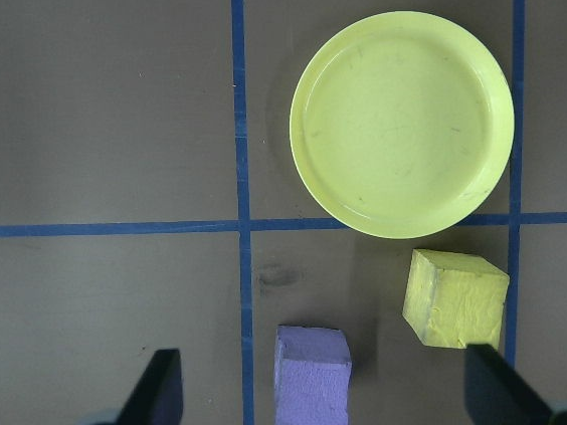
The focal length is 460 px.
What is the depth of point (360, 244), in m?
0.407
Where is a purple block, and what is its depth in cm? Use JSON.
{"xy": [313, 369], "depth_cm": 35.2}
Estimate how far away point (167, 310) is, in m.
0.410
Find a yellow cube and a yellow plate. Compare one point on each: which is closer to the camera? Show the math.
Yellow cube: pixel (455, 294), depth ≈ 35.1 cm
Yellow plate: pixel (401, 118), depth ≈ 39.2 cm
Depths: 35.1 < 39.2
Answer: yellow cube
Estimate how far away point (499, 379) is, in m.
0.122
